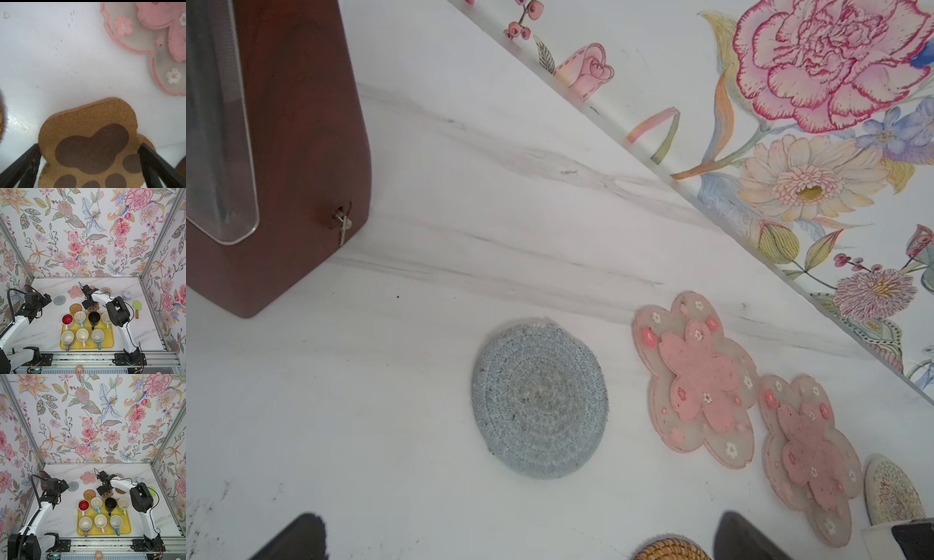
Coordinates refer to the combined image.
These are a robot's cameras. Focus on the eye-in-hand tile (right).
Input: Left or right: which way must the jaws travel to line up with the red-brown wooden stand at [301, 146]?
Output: Left
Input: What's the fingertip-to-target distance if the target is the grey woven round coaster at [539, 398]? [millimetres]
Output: About 194 millimetres
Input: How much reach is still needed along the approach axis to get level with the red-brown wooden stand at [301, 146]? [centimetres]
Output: About 12.7 centimetres
